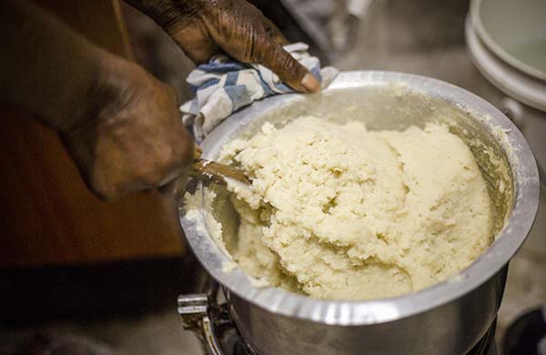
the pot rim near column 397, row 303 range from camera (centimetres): 69.4
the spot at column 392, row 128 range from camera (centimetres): 94.0
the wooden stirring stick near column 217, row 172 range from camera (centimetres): 83.3
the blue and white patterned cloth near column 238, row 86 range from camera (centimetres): 88.3
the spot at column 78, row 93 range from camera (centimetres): 75.9
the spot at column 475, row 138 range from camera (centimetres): 85.2
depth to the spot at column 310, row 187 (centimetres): 81.8
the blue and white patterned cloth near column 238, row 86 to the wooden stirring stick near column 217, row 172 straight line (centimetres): 10.8
